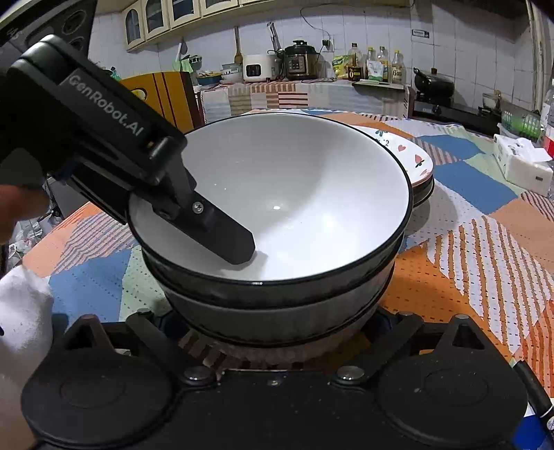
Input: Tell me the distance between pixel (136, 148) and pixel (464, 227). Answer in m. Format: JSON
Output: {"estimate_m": 0.28}
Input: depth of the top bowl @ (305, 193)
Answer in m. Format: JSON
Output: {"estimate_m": 0.16}
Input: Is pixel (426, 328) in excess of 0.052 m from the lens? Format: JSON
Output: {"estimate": true}
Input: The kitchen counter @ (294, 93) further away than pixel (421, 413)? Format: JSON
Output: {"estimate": true}
